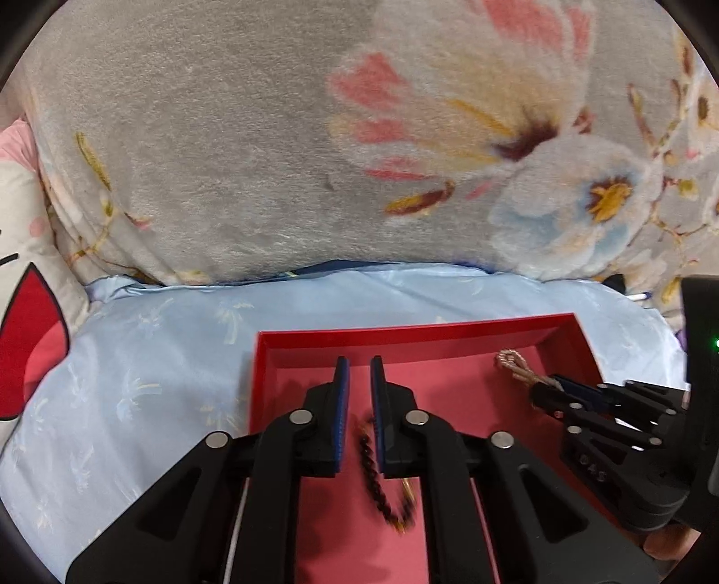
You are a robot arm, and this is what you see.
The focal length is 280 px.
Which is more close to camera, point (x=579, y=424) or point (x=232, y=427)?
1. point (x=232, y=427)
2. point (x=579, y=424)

2

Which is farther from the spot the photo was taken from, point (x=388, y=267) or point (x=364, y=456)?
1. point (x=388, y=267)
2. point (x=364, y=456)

1

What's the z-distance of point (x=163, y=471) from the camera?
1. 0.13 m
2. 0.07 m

1

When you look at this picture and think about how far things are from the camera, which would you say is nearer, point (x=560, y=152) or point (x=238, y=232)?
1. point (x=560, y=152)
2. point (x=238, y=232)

1

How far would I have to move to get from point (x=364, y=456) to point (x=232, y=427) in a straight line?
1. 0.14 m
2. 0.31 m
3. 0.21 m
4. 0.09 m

4

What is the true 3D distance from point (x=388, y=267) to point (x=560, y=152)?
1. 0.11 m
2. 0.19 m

2

